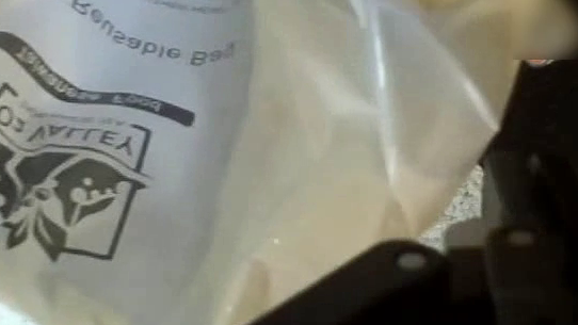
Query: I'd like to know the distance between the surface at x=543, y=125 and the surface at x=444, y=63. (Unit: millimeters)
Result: 444
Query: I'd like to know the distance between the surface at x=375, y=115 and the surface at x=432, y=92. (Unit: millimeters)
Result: 22
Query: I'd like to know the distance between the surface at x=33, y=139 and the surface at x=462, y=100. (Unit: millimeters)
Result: 165
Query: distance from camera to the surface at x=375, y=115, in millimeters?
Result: 193
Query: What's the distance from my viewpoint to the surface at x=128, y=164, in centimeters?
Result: 28.3
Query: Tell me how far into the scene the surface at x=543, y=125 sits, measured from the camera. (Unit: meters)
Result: 0.580
